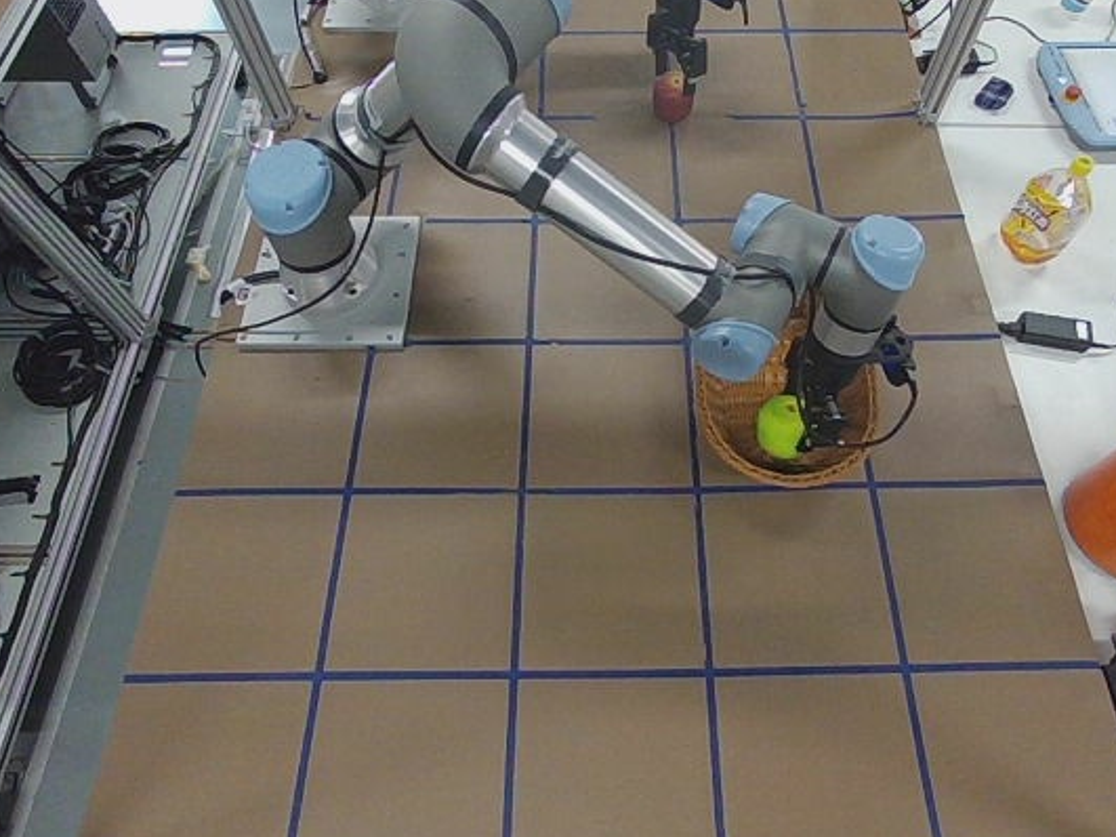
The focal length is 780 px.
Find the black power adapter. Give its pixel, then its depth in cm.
(1049, 331), 125.6 cm
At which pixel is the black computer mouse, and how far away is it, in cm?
(997, 93), 153.3 cm
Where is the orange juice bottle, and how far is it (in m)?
(1049, 215), 1.262 m
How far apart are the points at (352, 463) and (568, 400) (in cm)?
31.7
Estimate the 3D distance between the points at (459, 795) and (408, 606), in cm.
22.9
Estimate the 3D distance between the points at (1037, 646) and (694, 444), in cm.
49.0
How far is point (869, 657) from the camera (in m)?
0.95
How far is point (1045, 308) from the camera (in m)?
1.30
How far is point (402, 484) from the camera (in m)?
1.07
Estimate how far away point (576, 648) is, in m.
0.96
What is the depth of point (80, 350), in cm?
193.4
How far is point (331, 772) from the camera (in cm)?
89.4
